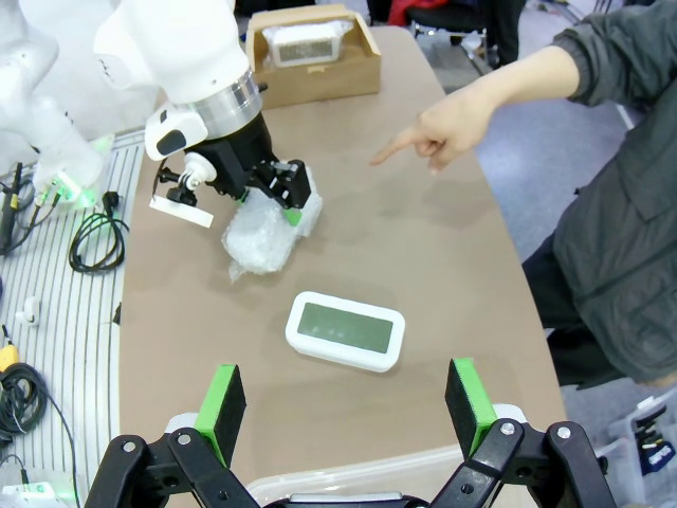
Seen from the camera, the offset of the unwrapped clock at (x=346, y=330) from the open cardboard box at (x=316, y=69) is 4.8 cm to the right, 42.2 cm down and 18.1 cm back.
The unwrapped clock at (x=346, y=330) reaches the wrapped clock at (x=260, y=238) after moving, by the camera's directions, 10.5 cm to the left, 10.9 cm up and 2.5 cm forward.
